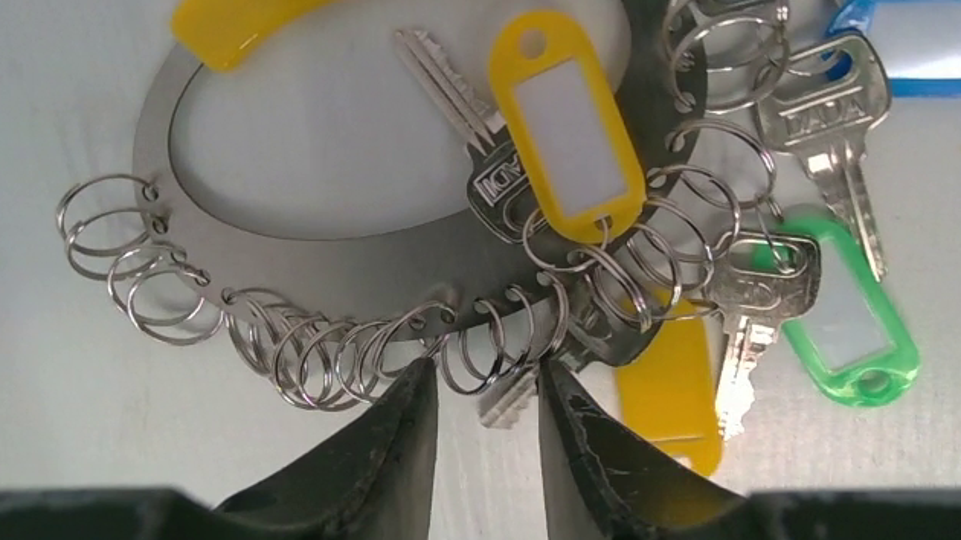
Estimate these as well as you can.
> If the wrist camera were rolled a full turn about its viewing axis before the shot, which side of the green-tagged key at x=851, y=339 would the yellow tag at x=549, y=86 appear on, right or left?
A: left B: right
A
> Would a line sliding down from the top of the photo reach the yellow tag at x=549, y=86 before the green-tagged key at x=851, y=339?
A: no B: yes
B
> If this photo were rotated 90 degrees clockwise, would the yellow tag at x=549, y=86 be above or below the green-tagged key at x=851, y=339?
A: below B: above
B
